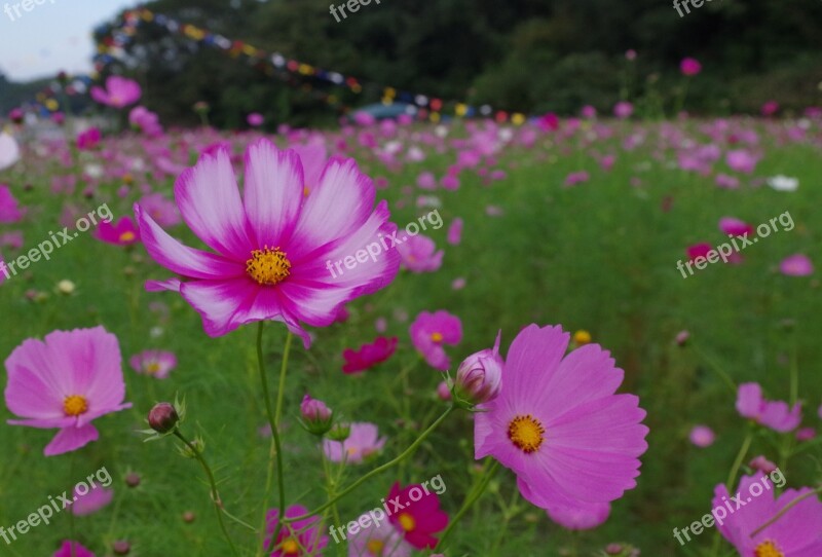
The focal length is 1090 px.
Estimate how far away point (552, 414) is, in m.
0.328
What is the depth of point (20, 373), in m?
0.372
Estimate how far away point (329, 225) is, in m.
0.328
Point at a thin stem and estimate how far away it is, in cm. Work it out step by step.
Position in the image: (378, 469)
Endpoints: (284, 520), (456, 407)
Apparent size = √((456 - 284)² + (520 - 407)²) = 206 px
Actual size ≈ 5.6 cm
Depth = focal length × actual size / apparent size = 1090 × 5.6 / 206 = 29.6 cm
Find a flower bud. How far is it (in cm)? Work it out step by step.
Position in the image: (480, 375)
Endpoints: (465, 400), (500, 331)
Apparent size = √((500 - 465)² + (400 - 331)²) = 77 px
Actual size ≈ 2.2 cm
Depth = focal length × actual size / apparent size = 1090 × 2.2 / 77 = 31.1 cm
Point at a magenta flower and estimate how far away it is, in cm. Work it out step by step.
Position in the image: (272, 239)
Endpoints: (145, 244), (389, 235)
Apparent size = √((389 - 145)² + (244 - 235)²) = 244 px
Actual size ≈ 7.3 cm
Depth = focal length × actual size / apparent size = 1090 × 7.3 / 244 = 32.6 cm
